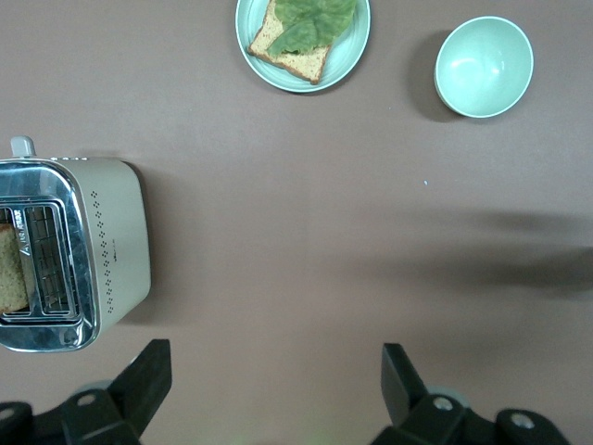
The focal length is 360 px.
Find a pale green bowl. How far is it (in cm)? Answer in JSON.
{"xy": [484, 68], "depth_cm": 53.8}
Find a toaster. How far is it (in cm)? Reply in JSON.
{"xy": [69, 251], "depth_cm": 44.4}
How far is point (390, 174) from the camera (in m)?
0.583
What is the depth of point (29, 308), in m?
0.469
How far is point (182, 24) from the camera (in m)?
0.553
